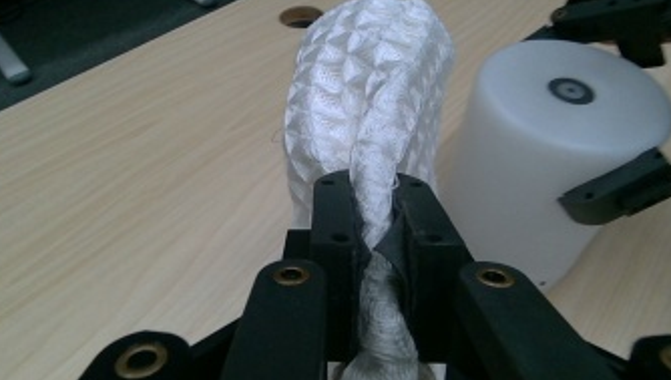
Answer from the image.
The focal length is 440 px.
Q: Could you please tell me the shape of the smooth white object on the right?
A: Roughly cylindrical
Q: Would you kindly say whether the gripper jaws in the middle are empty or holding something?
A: The gripper jaws are holding part of a white textured fabric item.
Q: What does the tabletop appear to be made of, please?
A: Light-coloured wood or wood laminate
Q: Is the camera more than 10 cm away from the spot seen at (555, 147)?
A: yep
